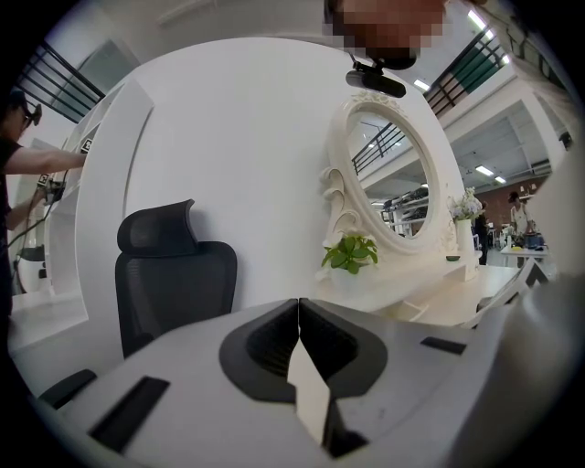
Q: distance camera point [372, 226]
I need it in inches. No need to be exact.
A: 14 in
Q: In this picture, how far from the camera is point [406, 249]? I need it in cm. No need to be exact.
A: 38 cm
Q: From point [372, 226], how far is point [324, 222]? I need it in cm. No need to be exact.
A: 15 cm
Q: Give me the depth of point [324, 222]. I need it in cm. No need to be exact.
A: 44 cm
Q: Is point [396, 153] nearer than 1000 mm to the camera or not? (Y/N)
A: N
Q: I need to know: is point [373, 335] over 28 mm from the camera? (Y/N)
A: Y
